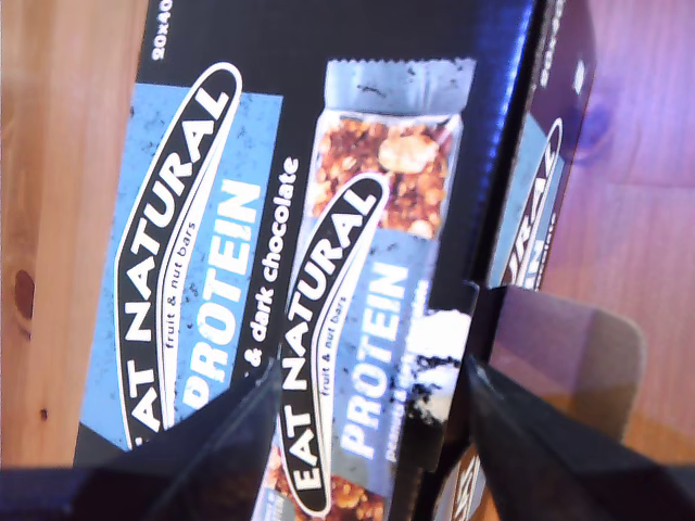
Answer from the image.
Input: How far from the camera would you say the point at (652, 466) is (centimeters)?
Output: 7.6 centimeters
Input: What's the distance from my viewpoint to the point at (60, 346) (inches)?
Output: 14.0 inches
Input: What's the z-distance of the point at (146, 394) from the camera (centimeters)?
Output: 17.6 centimeters
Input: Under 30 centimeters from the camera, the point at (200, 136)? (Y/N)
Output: Y
